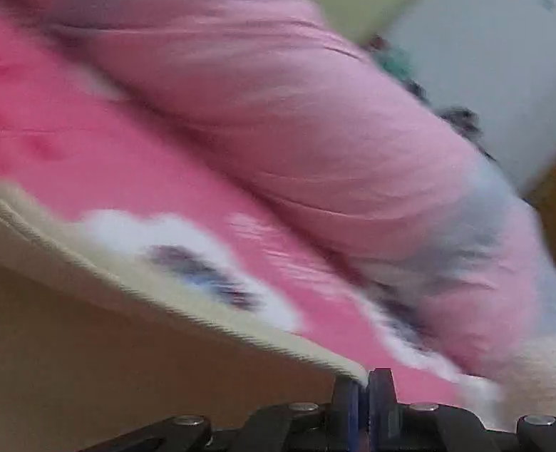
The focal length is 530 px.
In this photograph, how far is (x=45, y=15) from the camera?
73.0 cm

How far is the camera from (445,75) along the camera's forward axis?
2336mm

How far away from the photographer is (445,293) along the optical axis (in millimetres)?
827

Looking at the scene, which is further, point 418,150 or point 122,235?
point 418,150

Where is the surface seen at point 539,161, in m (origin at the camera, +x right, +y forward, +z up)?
(1.225, 2.294, 0.321)

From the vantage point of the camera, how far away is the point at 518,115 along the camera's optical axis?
229.1 centimetres

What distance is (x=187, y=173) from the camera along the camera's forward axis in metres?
0.697

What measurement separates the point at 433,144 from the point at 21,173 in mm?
561

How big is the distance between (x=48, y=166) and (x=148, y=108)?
0.989ft

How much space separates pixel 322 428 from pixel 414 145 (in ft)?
2.266

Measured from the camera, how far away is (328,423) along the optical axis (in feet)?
0.315

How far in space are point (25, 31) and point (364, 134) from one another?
525 mm

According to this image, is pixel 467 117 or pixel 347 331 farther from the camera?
pixel 467 117

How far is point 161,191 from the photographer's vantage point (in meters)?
0.615

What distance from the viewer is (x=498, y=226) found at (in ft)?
2.728

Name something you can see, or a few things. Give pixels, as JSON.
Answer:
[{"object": "trousers", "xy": [122, 336]}]

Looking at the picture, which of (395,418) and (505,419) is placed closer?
(395,418)

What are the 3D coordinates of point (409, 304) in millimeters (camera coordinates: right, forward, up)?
(215, 854, -130)
